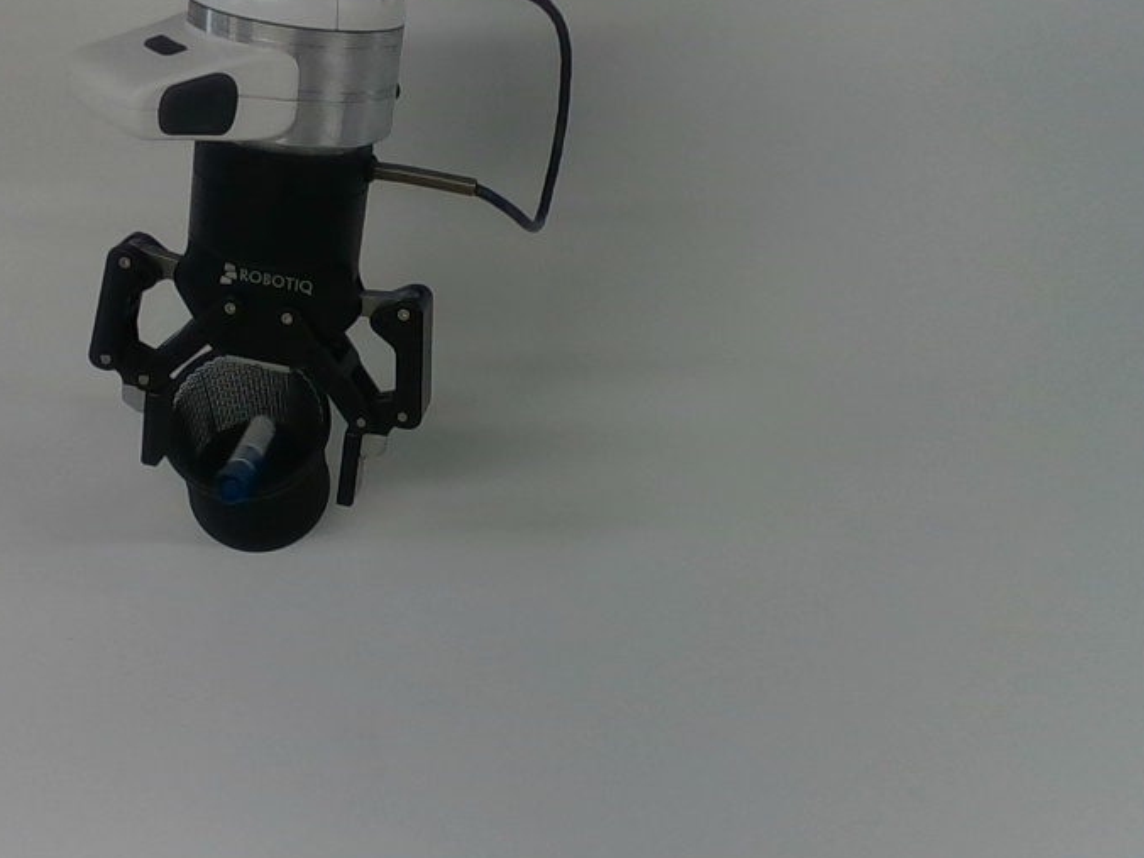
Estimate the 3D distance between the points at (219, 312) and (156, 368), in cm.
4.5
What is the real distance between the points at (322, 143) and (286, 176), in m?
0.022
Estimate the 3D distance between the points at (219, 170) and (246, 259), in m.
0.038
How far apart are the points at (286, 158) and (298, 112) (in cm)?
2.9
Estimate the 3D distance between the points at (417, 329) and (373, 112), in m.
0.095
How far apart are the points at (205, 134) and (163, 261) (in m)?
0.064
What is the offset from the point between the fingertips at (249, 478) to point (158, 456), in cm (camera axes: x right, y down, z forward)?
-4.2, -1.0, 0.0
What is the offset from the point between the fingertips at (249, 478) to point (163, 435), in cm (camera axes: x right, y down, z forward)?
-4.0, -1.9, 0.2
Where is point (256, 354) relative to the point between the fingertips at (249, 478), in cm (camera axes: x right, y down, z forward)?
0.7, -5.6, -3.4
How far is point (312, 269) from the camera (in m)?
0.625
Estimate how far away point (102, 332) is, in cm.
66.8
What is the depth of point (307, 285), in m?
0.646
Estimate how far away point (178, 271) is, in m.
0.654
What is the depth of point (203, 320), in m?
0.653
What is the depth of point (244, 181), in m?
0.607
